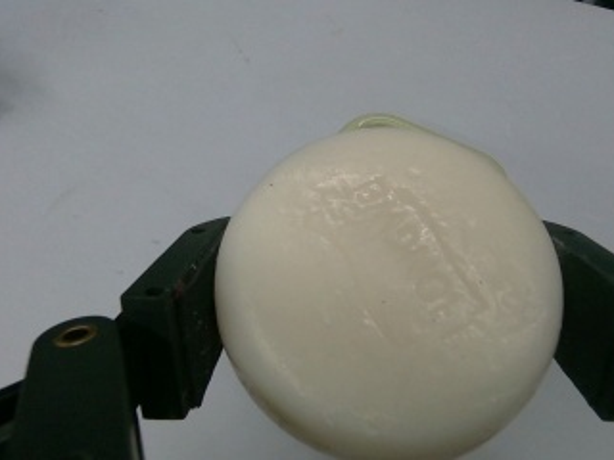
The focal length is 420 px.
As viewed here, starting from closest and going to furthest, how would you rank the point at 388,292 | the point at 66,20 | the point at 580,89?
the point at 388,292 → the point at 580,89 → the point at 66,20

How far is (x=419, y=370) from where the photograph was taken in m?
0.067

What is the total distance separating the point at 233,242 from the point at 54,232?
0.196m

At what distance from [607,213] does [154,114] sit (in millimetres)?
275

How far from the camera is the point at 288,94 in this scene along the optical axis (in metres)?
0.279

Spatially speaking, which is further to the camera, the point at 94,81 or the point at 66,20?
the point at 66,20

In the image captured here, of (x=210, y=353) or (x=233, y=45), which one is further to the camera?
(x=233, y=45)

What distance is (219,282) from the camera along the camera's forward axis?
82 mm

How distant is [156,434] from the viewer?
170mm

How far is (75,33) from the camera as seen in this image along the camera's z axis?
35.1cm

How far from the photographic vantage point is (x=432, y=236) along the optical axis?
0.240 feet

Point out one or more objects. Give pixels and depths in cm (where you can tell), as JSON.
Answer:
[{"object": "green soap dish", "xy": [378, 119]}, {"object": "soap bar", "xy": [388, 288], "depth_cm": 7.1}]

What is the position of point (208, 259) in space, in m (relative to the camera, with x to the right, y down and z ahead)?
(-0.019, 0.006, 0.084)

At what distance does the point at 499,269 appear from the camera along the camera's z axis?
7.1 cm

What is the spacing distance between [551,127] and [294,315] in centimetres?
23.1

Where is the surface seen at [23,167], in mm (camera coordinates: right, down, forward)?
(-172, -38, 269)

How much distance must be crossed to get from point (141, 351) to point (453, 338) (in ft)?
0.171

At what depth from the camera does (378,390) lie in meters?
0.067
